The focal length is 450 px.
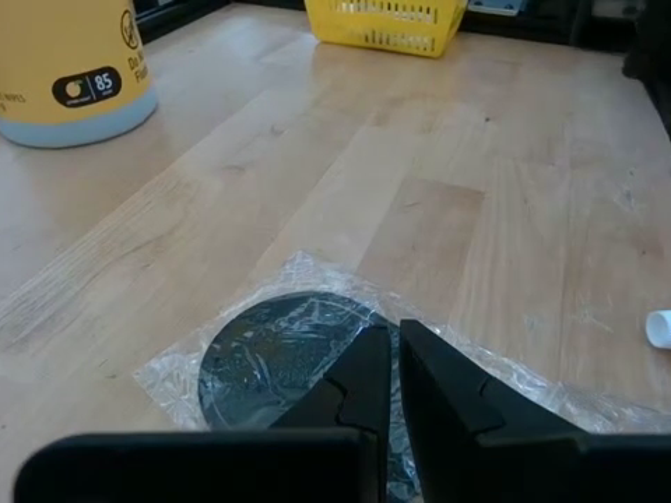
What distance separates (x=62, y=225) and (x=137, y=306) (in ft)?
0.268

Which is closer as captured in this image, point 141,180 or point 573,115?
point 141,180

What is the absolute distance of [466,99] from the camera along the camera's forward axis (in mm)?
355

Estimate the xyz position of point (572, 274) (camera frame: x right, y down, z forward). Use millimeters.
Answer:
(114, 11, 213)

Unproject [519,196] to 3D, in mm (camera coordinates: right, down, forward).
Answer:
(107, -32, 259)

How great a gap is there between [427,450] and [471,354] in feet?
0.353

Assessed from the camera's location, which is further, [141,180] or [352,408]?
[141,180]

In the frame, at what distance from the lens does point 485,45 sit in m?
0.445

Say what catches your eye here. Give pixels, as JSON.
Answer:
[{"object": "clear wrap", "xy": [359, 315]}]

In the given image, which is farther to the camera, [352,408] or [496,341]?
[496,341]

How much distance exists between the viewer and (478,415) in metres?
0.062

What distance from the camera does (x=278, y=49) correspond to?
1.436 ft

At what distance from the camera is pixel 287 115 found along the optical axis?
0.337 m

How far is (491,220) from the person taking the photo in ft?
0.798

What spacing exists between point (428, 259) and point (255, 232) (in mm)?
90

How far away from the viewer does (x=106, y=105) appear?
297 millimetres

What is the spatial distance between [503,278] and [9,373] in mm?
212

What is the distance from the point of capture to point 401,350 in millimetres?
96
